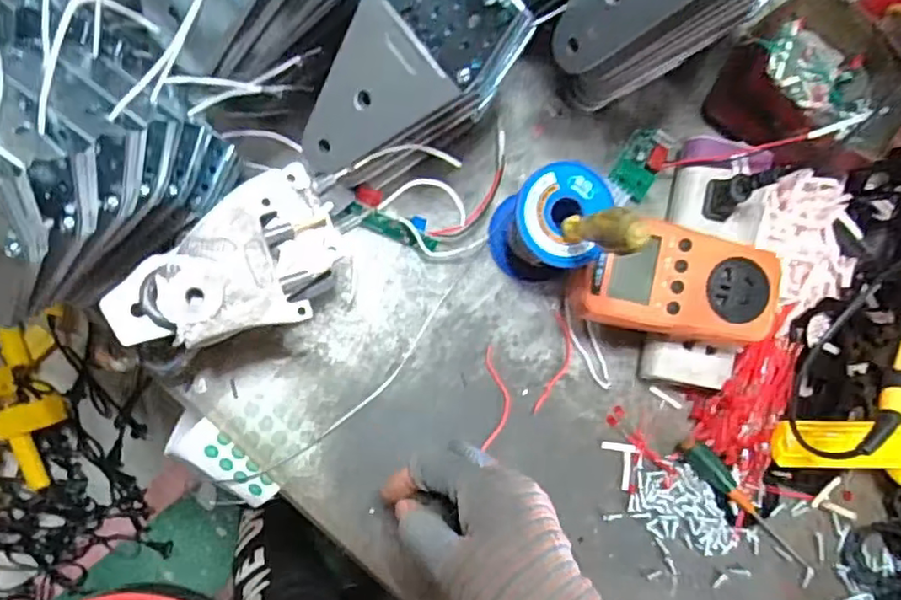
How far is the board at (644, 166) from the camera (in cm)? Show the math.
Edge pixels: (663, 132), (621, 194)
Actual size: about 5.3 cm
Size in the image = sqrt((663 - 621)^2 + (194 - 132)^2) = 75 px
Focal length: about 640 px
Depth = focal length * actual size / size in the image = 640 * 5.3 / 75 = 45.2 cm
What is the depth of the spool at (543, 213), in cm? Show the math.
Edge pixels: (499, 205), (614, 205)
Actual size: about 7.6 cm
Size in the image = 614 - 499 = 115 px
Depth = focal length * actual size / size in the image = 640 * 7.6 / 115 = 42.3 cm
